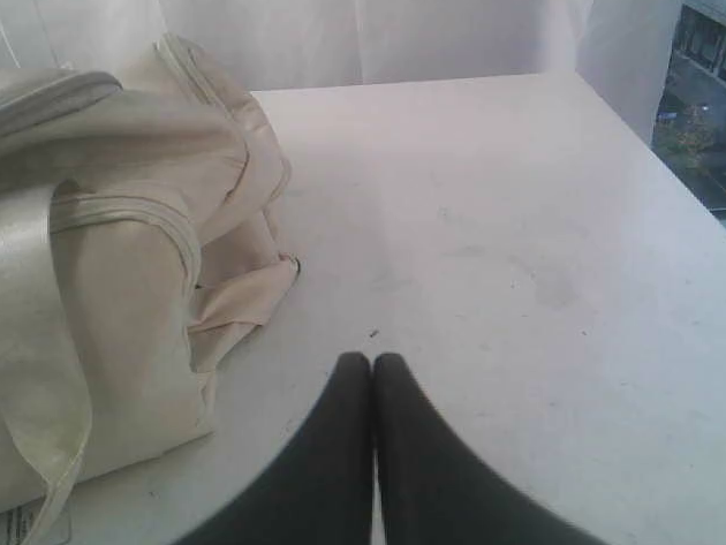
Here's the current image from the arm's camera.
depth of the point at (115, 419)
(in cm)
25.7
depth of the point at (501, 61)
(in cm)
75.5
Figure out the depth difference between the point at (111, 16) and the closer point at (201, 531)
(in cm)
65.2
